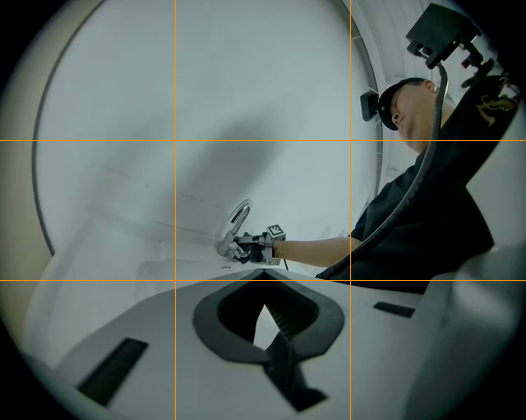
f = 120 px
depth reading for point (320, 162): 697mm
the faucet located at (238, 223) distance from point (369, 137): 1585mm
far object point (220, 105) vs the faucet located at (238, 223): The faucet located at (238, 223)
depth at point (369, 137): 970mm
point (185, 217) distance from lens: 400mm
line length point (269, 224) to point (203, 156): 457mm
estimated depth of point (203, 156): 352mm
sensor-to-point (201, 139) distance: 327mm
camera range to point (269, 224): 662mm
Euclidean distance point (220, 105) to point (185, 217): 394mm
